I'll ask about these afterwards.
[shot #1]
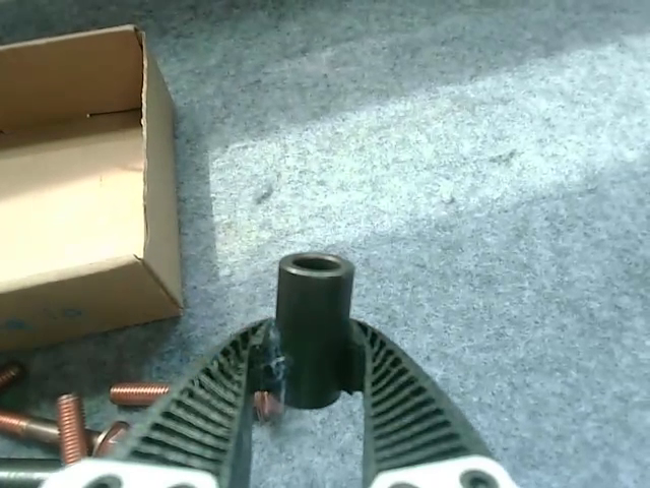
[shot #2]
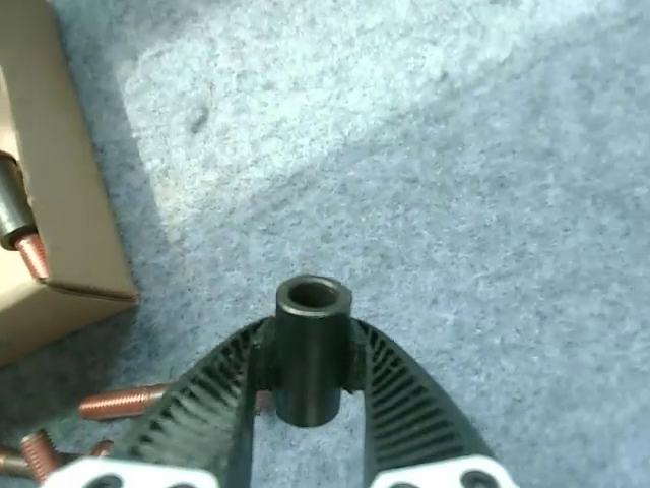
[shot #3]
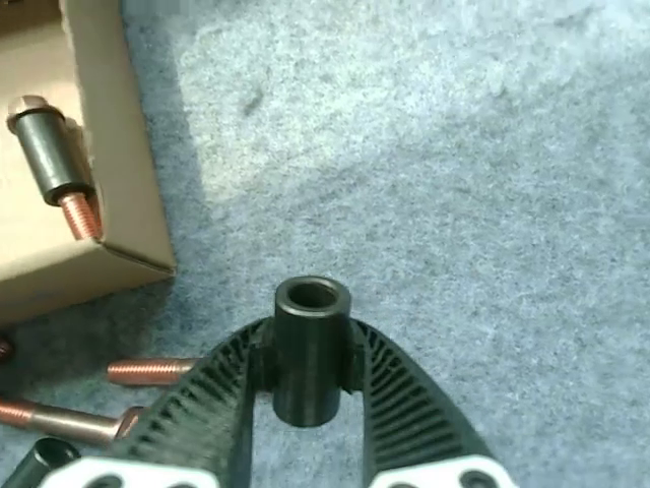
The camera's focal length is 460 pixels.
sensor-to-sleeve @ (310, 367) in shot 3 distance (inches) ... 4
